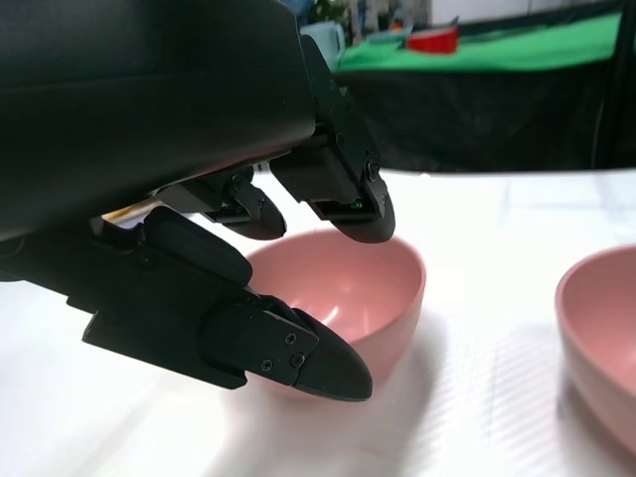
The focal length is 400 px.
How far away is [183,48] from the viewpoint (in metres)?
0.064

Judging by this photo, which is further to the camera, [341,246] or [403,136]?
[403,136]

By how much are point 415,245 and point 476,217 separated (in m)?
0.078

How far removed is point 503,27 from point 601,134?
0.627 m

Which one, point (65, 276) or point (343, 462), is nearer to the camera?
point (65, 276)

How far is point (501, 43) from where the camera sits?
75.5 cm

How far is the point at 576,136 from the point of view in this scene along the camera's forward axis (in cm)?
69.0

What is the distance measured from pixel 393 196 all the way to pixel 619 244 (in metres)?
0.231

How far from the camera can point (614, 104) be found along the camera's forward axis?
62.9cm

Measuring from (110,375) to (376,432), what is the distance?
189mm

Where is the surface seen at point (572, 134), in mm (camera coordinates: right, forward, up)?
(442, 691, 184)

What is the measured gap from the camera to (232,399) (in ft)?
0.757

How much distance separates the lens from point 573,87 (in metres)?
0.662

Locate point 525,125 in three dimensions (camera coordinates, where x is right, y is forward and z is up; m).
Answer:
(0.369, 0.715, 0.207)

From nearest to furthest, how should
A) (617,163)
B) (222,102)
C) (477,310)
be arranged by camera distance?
(222,102) < (477,310) < (617,163)

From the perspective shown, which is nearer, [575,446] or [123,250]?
[123,250]

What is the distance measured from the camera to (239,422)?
0.705ft

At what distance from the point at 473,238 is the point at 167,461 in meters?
0.282

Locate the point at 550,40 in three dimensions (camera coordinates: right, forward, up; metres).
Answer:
(0.407, 0.699, 0.356)

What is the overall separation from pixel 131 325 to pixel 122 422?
0.184 m

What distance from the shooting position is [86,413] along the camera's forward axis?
0.792 ft

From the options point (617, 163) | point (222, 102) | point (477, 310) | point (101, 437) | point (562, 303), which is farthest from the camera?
point (617, 163)

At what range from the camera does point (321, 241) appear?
0.266 m
